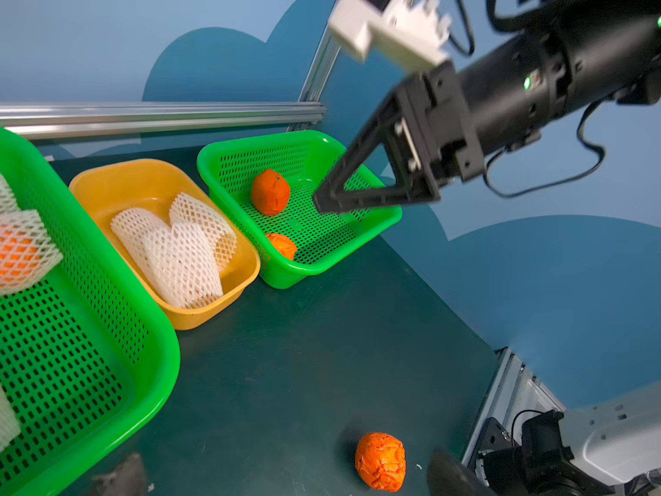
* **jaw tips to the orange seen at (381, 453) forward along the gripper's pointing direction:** 16.1 cm
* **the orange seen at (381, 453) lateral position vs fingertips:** Right by 11.0 cm
